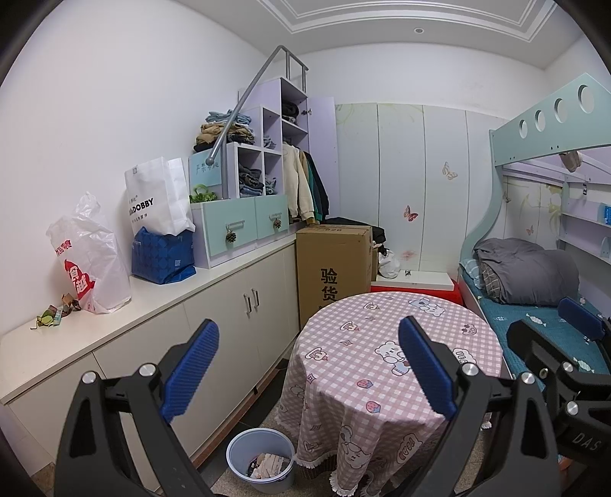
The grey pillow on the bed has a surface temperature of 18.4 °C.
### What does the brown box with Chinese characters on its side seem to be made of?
It seems to be made of cardboard.

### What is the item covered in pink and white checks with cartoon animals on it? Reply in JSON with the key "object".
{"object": "tablecloth"}

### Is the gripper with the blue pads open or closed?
The gripper is open.

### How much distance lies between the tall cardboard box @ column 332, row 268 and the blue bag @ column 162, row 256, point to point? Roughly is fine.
about 972mm

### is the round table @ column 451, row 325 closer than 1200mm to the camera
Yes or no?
yes

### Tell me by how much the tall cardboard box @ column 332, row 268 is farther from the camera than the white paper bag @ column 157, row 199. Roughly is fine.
about 677mm

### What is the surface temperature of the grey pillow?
The surface temperature of the grey pillow is 18.4 °C.

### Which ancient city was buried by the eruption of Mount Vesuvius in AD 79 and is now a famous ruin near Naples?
Pompeii

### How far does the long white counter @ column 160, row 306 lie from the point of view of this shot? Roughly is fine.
about 636mm

